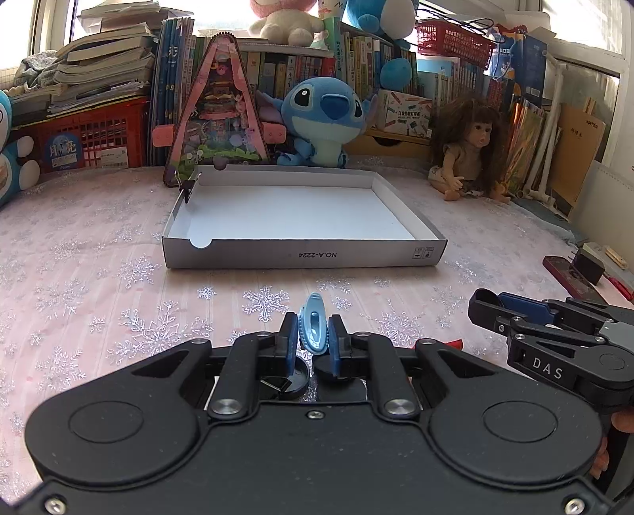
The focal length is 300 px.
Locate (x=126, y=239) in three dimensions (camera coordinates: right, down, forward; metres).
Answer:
(-0.214, -0.012, 0.287)

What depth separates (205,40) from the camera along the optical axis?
42.0 centimetres

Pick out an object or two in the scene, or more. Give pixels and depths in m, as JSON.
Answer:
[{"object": "shallow white cardboard box", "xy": [305, 256], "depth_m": 0.281}, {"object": "desk", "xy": [99, 285], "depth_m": 0.223}, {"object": "light blue clip", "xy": [313, 328], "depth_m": 0.154}]

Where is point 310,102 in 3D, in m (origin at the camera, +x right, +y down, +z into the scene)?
(-0.008, -0.235, 0.433)

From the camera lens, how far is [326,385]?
179 millimetres

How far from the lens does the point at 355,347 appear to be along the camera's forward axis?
10.4 cm

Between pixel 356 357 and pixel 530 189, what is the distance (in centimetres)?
90.9

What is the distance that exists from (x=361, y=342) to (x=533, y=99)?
0.93 meters

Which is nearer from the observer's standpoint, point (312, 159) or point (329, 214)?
point (329, 214)

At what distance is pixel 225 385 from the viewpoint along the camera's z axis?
6.7 cm

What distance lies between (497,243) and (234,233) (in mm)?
395

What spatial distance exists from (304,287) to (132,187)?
339mm

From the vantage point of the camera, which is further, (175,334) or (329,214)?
(329,214)

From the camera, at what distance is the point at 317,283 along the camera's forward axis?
27.7 cm

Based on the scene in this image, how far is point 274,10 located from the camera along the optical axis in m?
0.48

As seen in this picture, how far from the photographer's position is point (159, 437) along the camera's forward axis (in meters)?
0.04

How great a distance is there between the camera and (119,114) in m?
0.40

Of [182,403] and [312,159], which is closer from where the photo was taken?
[182,403]
